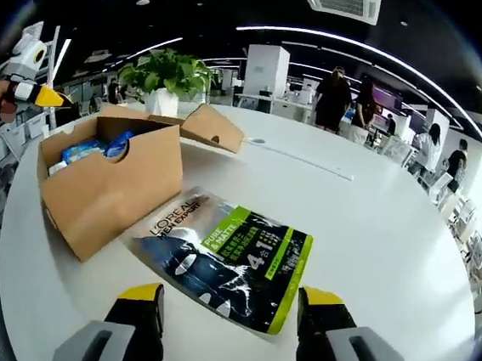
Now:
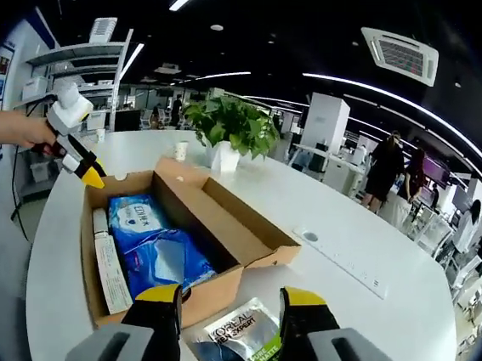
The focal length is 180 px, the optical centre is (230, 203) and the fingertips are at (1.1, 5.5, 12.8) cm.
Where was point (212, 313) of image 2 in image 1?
[152, 208]
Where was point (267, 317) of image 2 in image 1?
[215, 201]
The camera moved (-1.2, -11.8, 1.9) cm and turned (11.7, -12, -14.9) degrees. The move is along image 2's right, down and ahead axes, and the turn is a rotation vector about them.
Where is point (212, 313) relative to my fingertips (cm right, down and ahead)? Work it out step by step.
In image 1: (152, 208)
Lens distortion: too large to triangulate
Depth by eye ≈ 19.7 cm
Right of the camera ≈ -2.3 cm
Down from the camera ≈ 13.9 cm
Offset = (right, down, depth) - fingertips = (-2.3, 13.9, 19.7) - (1.1, 5.5, 12.8) = (-3.4, 8.4, 6.9) cm
Would closing now pinch that exact spot? no
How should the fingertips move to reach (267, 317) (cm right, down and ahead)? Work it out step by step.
In image 1: (215, 201)
Lens distortion: too large to triangulate
Depth by eye ≈ 21.2 cm
Right of the camera ≈ 5.1 cm
Down from the camera ≈ 16.0 cm
Offset = (right, down, depth) - fingertips = (5.1, 16.0, 21.2) - (1.1, 5.5, 12.8) = (4.0, 10.5, 8.4) cm
Would closing now pinch that exact spot? no
